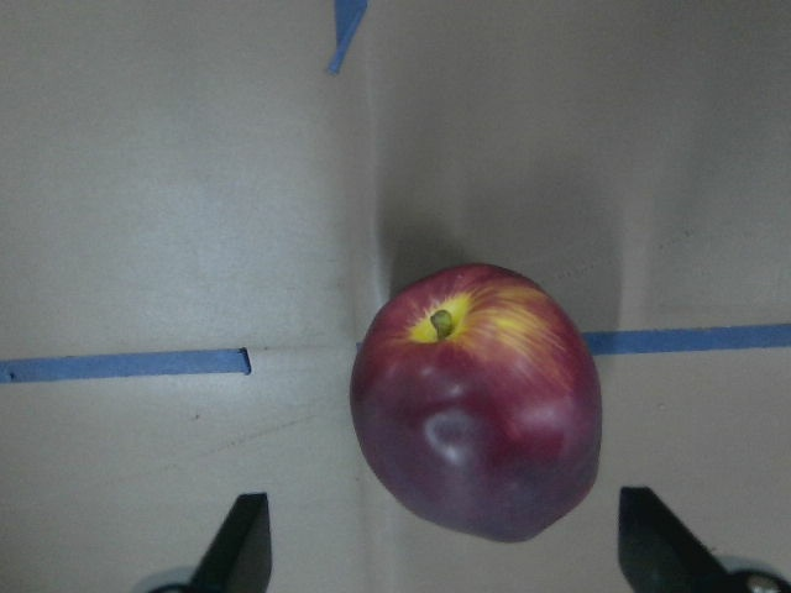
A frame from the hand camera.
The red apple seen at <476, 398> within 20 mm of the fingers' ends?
no
